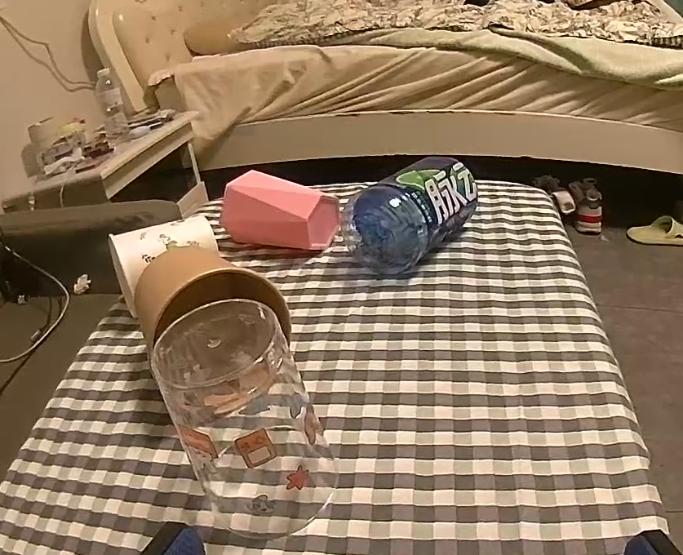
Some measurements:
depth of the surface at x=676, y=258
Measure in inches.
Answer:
52 in
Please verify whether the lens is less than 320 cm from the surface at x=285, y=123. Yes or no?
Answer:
yes
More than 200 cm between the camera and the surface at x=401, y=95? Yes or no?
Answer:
no
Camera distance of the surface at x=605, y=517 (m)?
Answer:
0.20 m
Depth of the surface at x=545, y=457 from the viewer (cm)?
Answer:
23 cm
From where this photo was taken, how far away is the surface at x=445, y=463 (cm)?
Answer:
24 cm
